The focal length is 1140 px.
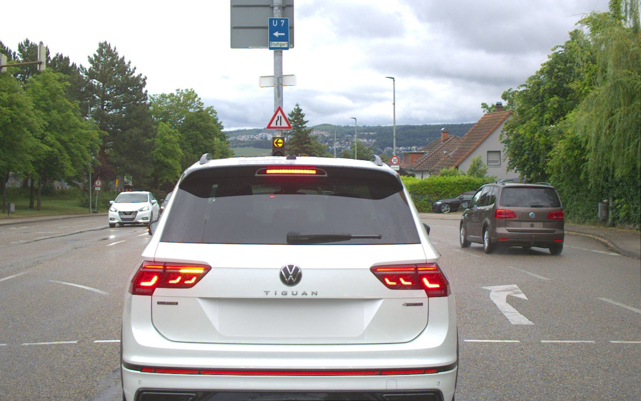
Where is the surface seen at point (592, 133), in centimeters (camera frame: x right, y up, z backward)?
(840, 192, -3505)

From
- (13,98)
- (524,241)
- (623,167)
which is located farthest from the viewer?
(13,98)

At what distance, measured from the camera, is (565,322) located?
12.8 m

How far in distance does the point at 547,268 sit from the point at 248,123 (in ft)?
52.4

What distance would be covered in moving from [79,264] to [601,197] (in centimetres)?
2499

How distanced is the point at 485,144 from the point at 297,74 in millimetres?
45636

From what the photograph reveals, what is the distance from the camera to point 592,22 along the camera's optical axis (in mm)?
40669

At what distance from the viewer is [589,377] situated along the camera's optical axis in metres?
9.23

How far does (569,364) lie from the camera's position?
992 cm

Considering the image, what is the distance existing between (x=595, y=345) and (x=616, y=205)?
30854mm

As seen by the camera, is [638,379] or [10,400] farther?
[638,379]

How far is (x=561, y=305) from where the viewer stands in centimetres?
1482

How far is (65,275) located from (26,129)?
157 ft

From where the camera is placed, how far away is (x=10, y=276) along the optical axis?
1940 cm

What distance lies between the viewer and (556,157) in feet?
155

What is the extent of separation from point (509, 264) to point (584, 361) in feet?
40.6

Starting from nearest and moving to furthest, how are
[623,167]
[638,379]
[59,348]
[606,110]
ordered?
[638,379]
[59,348]
[606,110]
[623,167]

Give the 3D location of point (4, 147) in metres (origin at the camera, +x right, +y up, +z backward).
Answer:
(-18.56, 2.89, -67.58)

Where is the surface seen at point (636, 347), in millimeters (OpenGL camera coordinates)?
(3061, -1439, -10989)

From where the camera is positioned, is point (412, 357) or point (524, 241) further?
point (524, 241)

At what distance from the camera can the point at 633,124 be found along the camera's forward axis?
33.0m

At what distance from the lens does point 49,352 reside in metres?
10.4

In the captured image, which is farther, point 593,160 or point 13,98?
point 13,98
